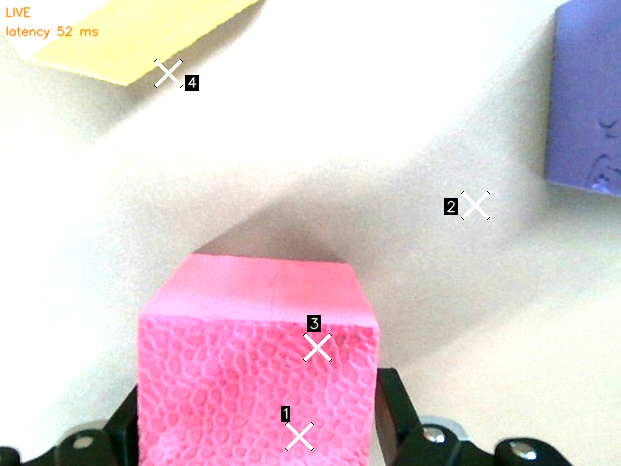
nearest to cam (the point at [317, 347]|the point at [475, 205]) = The point at [317, 347]
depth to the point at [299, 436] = 114 mm
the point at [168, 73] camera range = 149 mm
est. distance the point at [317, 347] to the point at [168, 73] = 103 mm
